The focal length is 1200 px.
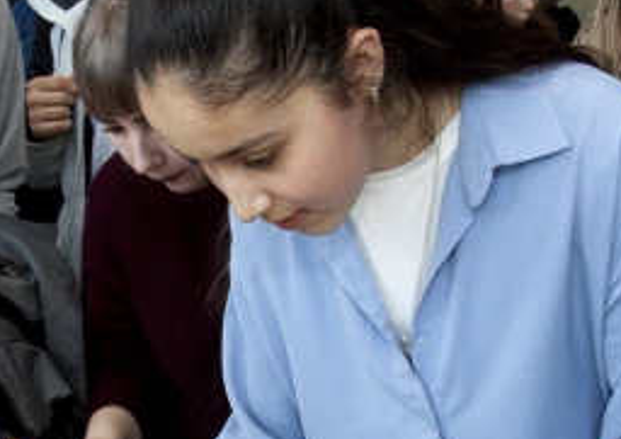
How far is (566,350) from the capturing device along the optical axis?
1146 millimetres

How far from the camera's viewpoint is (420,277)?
1.19 m

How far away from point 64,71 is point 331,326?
1377mm

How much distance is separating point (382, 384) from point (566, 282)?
0.19 m

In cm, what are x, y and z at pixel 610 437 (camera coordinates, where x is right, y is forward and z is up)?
(27, 115, -20)

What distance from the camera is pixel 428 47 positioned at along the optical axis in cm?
116

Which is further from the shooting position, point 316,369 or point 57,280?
point 57,280

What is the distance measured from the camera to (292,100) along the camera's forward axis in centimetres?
104

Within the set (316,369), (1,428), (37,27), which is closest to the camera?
(316,369)

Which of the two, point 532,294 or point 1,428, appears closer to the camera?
point 532,294

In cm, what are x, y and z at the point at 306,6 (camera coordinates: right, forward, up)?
(0, 104, 18)

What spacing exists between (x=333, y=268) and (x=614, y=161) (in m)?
0.27

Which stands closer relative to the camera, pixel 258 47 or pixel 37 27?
pixel 258 47

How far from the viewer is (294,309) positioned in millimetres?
1215

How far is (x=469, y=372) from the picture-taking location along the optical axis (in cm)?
115

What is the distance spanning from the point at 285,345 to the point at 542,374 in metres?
0.26

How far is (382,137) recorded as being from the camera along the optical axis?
3.93ft

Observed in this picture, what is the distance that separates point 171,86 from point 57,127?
1.24 meters

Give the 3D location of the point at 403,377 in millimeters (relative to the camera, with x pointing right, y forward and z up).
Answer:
(87, 1153, -149)

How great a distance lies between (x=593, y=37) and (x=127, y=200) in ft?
4.99

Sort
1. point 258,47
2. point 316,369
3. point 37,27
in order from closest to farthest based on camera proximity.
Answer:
point 258,47
point 316,369
point 37,27

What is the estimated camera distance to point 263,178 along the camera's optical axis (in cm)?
106

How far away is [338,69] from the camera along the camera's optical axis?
107cm
